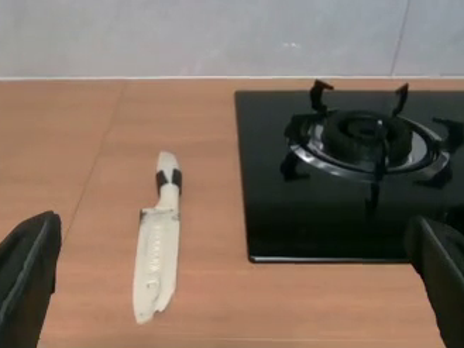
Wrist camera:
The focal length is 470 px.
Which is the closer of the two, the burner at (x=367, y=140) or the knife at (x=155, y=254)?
knife
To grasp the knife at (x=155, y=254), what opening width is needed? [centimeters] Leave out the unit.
3.9
